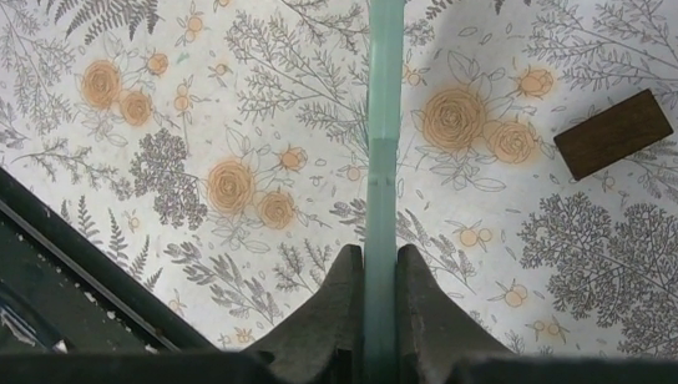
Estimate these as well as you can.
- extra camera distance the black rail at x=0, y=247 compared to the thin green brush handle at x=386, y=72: 340 millimeters
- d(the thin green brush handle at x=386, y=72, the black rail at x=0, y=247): 466 millimeters
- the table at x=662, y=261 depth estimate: 302 millimeters
